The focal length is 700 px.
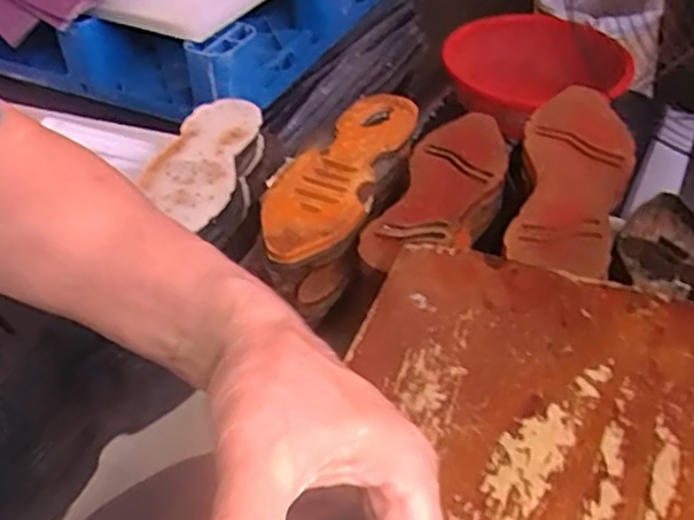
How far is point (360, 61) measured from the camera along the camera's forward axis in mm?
1613

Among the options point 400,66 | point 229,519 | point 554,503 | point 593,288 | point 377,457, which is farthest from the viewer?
point 400,66

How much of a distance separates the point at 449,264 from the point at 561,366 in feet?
0.381

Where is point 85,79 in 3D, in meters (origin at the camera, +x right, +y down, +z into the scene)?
(-0.444, -0.306, 1.195)

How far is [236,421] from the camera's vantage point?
9.01 inches

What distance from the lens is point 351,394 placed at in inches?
9.95

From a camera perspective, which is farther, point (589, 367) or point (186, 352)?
point (589, 367)

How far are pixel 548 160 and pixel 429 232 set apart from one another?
0.563 ft

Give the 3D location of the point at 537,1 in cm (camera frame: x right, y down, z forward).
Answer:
(51.7, -70.0, 188.7)

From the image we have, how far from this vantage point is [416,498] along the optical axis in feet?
0.757

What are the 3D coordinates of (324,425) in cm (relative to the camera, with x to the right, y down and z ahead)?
(-0.8, 5.6, 23.9)

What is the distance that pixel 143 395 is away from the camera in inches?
25.50

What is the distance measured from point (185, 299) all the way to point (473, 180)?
1.534 feet

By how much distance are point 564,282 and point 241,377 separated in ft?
1.096

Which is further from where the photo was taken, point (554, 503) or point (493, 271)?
point (493, 271)

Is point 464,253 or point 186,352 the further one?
point 464,253

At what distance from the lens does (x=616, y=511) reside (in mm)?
389

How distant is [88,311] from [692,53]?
36.65 inches

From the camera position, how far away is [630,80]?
151.7 centimetres

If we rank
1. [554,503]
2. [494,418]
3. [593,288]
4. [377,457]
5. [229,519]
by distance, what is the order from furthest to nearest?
[593,288] > [494,418] > [554,503] > [377,457] > [229,519]

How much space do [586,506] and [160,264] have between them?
26.7 cm

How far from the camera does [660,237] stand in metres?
0.757

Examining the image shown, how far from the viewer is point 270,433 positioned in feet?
0.743
